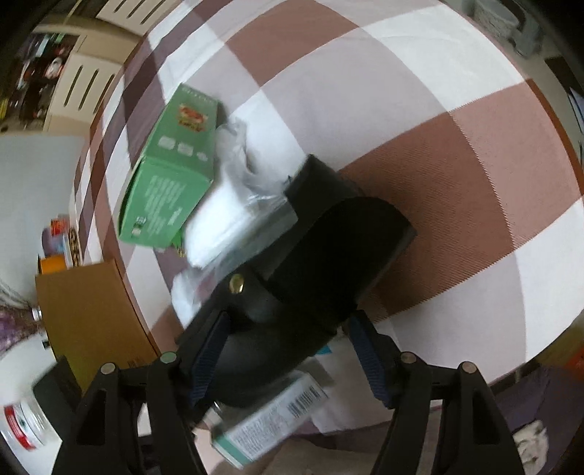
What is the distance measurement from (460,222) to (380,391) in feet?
0.290

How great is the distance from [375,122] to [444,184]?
4.9cm

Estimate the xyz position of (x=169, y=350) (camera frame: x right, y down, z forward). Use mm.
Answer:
(-139, 115, 220)

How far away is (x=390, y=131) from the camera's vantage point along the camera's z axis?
9.8 cm

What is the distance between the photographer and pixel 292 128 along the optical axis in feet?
0.397

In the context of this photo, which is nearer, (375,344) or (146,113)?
(375,344)

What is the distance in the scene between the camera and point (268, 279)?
0.302 ft

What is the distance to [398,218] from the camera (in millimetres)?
84

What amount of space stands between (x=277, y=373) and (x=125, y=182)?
273mm

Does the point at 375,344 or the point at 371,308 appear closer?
the point at 375,344

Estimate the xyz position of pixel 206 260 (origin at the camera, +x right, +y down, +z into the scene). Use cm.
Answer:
(-4.5, 0.5, 12.0)

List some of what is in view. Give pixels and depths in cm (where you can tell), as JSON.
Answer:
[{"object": "open brown cardboard box", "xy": [91, 314]}, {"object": "brass snap", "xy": [237, 283], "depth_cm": 9.5}, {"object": "green printed carton", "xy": [172, 175], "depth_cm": 9.2}]

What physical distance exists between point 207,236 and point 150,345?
0.782 ft

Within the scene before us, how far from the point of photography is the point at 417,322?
0.106 meters

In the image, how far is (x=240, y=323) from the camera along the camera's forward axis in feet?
0.322

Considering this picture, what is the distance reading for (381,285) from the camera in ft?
0.370

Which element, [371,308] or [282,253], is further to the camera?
[371,308]

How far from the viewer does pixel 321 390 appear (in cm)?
12.9
